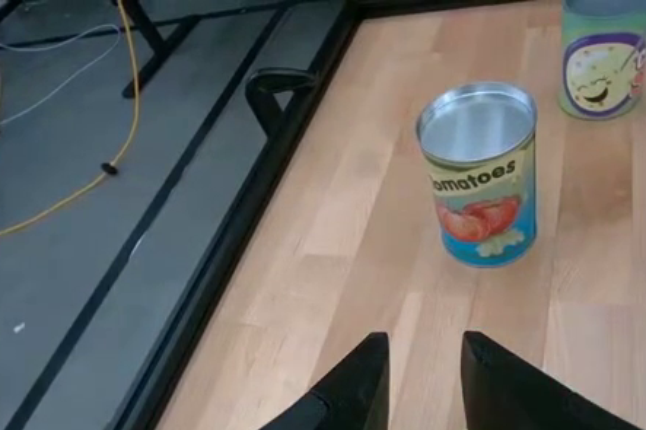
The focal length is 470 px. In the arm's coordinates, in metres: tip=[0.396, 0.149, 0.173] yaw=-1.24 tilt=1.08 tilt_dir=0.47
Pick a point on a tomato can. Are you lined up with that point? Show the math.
Tomato can: at (480, 175)
Going straight down, the gripper lands: below the picture
Gap right in the picture ≈ 0.027 m
Gap up in the picture ≈ 0.148 m
Picture right, in the arm's axes = (cos(yaw), sin(yaw)) = (cos(-1.24), sin(-1.24)) = (0.325, -0.946)
Picture up, in the arm's axes = (-sin(yaw), cos(yaw)) = (0.946, 0.325)
Move = gap right × picture right + gap up × picture up = 0.027 × (0.325, -0.946) + 0.148 × (0.946, 0.325) = (0.149, 0.023) m
New position = tip + move = (0.396, 0.149) + (0.149, 0.023) = (0.545, 0.172) m
Distance to move = √(0.149² + 0.023²) = 0.151 m
Lined up (within 0.02 m)? 0.151 ≥ 0.02, so no
